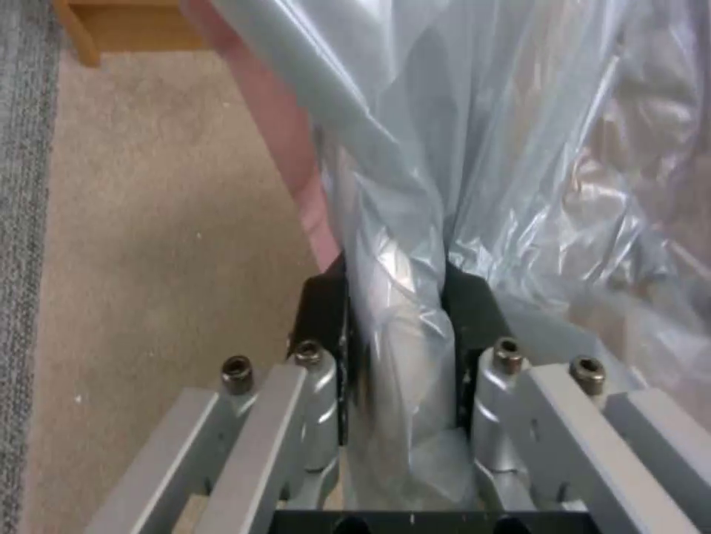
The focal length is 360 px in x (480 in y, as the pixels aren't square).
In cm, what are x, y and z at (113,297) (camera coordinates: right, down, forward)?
(-22.2, 2.0, 32.9)

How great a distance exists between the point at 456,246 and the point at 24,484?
1.181 feet

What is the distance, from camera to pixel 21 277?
12.69 inches

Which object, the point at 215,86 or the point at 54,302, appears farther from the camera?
the point at 215,86

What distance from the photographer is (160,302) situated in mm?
332

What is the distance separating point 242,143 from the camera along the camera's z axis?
38.4 centimetres

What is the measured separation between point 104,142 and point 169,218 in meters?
0.09

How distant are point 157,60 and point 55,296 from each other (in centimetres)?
20.8

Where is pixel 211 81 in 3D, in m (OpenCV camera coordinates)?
(-0.160, -0.152, 0.396)

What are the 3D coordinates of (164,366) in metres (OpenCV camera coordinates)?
(-0.169, 0.065, 0.317)

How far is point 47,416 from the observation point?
29.8 cm

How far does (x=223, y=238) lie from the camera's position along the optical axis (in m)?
0.36

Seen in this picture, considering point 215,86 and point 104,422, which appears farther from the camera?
point 215,86

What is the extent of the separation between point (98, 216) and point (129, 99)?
0.10m

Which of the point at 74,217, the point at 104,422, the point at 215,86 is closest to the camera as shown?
the point at 104,422

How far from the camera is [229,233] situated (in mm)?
358

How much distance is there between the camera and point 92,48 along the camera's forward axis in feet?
1.21

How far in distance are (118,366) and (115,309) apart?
3.9cm

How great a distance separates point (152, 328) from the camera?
32.5 centimetres

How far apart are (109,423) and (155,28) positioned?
0.965ft

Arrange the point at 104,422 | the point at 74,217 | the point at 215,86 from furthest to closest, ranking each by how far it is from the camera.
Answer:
1. the point at 215,86
2. the point at 74,217
3. the point at 104,422

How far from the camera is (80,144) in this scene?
1.173 ft
